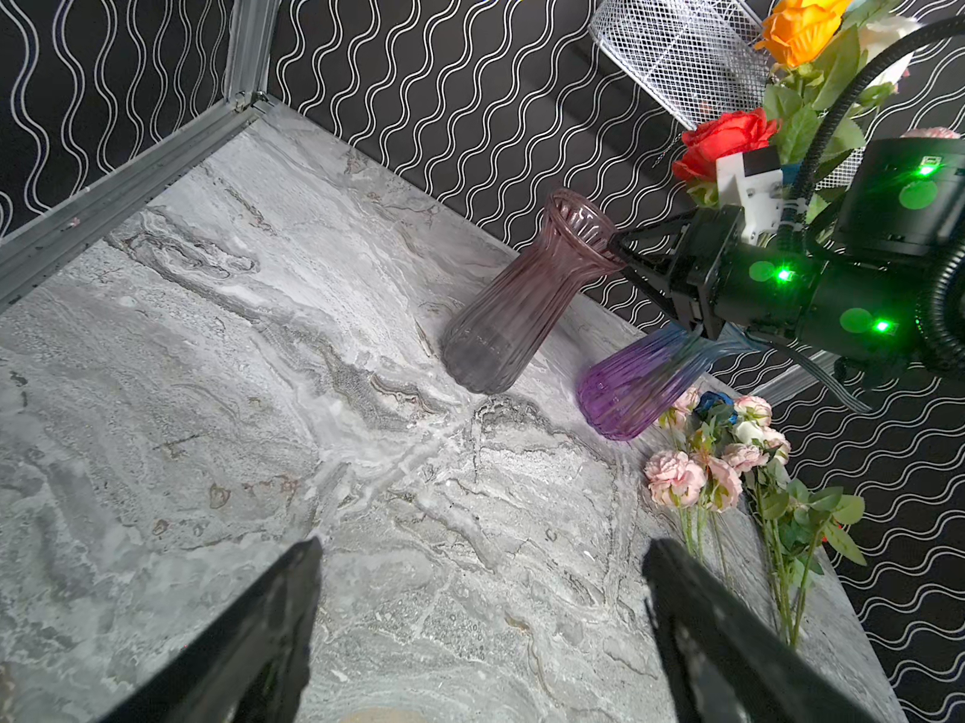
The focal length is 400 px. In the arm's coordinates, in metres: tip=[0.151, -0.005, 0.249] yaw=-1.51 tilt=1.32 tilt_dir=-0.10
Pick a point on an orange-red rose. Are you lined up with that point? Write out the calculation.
Orange-red rose: pixel (739, 131)
Spot straight below the gripper: (264, 701)
Gap right in the picture ~ 0.192 m
Gap up in the picture ~ 0.337 m
Picture right, in the arm's axes = (cos(yaw), sin(yaw)) = (cos(-1.51), sin(-1.51)) = (0.061, -0.998)
Picture up, in the arm's axes = (-sin(yaw), cos(yaw)) = (0.998, 0.061)
Move = gap right * picture right + gap up * picture up = 0.192 * (0.061, -0.998) + 0.337 * (0.998, 0.061) = (0.348, -0.171) m
Goal = tip + move = (0.151, -0.005) + (0.348, -0.171) = (0.499, -0.176) m
Distance to move = sqrt(0.348**2 + (-0.171)**2) = 0.388 m
Lined up (within 0.02 m)? 0.388 >= 0.02, so no
